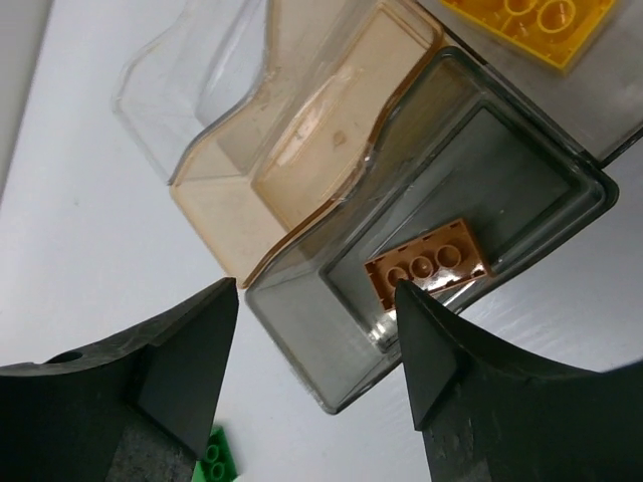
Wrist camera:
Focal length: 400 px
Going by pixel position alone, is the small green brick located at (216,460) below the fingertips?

Yes.

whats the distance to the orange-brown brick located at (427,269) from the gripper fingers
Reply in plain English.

The distance from the fingertips to the orange-brown brick located at (427,269) is 9 centimetres.

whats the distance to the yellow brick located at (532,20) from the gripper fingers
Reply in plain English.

The distance from the fingertips to the yellow brick located at (532,20) is 14 centimetres.

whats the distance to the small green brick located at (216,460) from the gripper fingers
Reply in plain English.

The distance from the fingertips to the small green brick located at (216,460) is 27 centimetres.

